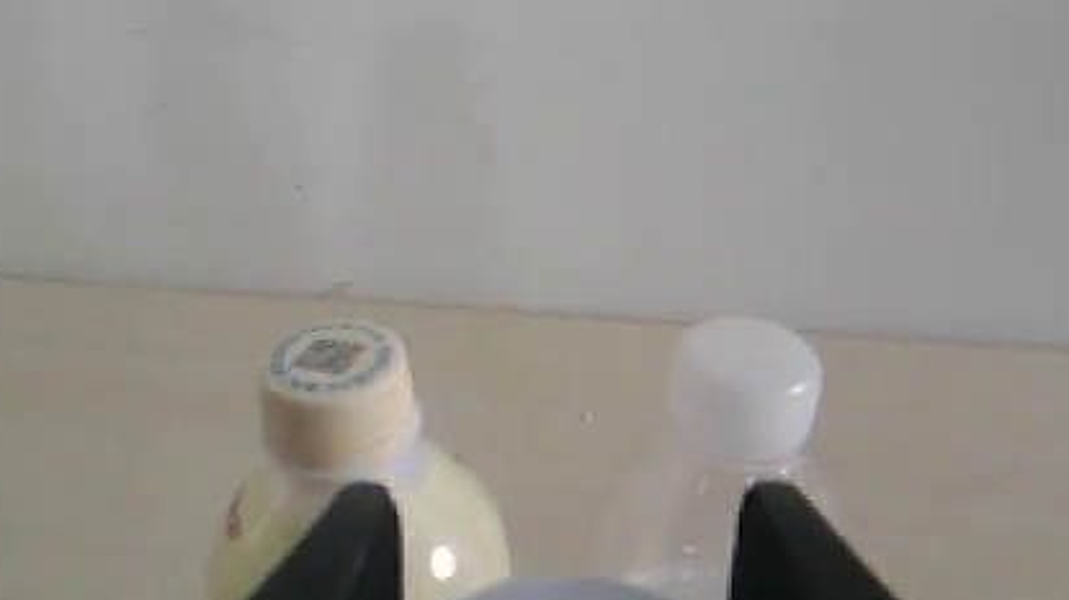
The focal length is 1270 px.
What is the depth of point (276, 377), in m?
0.245
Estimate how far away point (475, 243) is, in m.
0.636
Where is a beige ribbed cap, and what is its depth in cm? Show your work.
Pixel: (336, 390)
Edge pixels: (261, 396), (413, 396)
Size in the image = 413 − 261 = 152 px
Physical size ≈ 2.9 cm
Distance from the camera = focal length × physical size ÷ size in the image = 1270 × 2.9 ÷ 152 = 24.2 cm
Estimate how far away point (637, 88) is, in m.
0.579
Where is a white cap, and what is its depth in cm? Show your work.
Pixel: (743, 372)
Edge pixels: (745, 318), (745, 467)
Size in the image = 467 − 318 = 149 px
Physical size ≈ 3.3 cm
Distance from the camera = focal length × physical size ÷ size in the image = 1270 × 3.3 ÷ 149 = 28.1 cm
